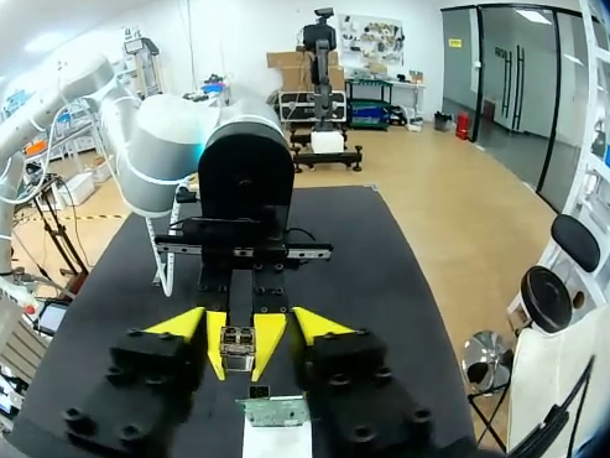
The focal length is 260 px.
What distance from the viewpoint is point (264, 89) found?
3.29 metres

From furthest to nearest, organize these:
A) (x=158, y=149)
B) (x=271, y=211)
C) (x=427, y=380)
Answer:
(x=427, y=380), (x=158, y=149), (x=271, y=211)

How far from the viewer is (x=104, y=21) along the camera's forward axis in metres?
2.07

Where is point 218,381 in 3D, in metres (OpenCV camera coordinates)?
(-0.106, 0.207, 0.292)

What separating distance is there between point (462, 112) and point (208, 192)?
4607mm

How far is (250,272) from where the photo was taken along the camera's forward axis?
456 mm

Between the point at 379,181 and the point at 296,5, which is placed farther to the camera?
the point at 296,5

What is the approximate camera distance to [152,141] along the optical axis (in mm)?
258

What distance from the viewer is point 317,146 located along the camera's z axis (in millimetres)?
2301

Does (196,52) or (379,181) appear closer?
(379,181)

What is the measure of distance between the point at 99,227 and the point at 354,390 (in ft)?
8.18

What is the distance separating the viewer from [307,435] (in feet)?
0.76

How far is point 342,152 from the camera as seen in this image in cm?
232.4

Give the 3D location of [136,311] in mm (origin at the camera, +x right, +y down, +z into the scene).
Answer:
(-283, 148, 367)

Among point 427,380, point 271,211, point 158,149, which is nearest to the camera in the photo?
point 271,211

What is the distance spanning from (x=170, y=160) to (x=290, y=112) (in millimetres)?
3035

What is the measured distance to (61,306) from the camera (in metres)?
0.72

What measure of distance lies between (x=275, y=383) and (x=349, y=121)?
3.59m

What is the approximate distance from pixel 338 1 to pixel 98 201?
4.12 meters

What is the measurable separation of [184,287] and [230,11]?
3763 mm

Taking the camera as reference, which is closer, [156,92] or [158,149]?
[158,149]

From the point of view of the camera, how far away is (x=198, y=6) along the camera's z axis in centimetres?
236.9

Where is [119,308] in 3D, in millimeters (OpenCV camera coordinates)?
(-323, 150, 365)
